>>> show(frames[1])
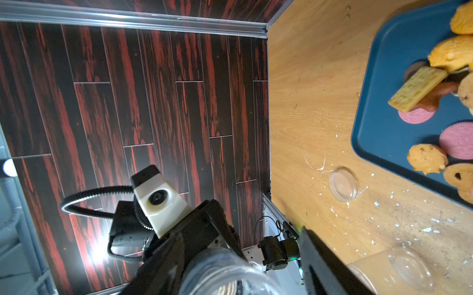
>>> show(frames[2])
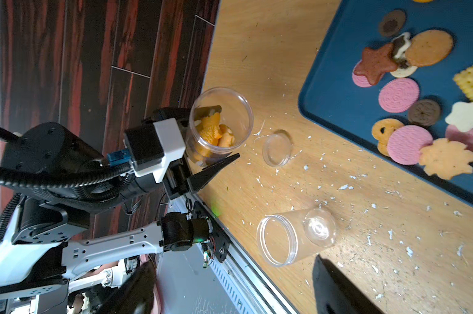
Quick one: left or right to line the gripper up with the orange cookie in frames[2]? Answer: Right
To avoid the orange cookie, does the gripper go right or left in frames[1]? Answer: Left
